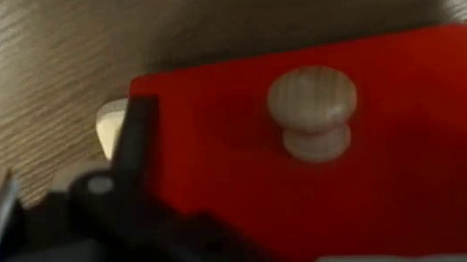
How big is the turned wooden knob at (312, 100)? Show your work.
Real span: about 2.8 cm
Edge pixels: (312, 66), (312, 161)
Span in pixels = 161 - 66 = 95 px
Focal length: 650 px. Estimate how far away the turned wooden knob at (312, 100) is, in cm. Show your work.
Distance from the camera = focal length * real span / span in pixels = 650 * 2.8 / 95 = 19.2 cm
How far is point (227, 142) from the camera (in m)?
0.185
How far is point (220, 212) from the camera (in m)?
0.162
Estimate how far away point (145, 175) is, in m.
0.122
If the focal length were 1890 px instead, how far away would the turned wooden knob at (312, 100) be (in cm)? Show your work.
Distance from the camera = focal length * real span / span in pixels = 1890 * 2.8 / 95 = 55.7 cm
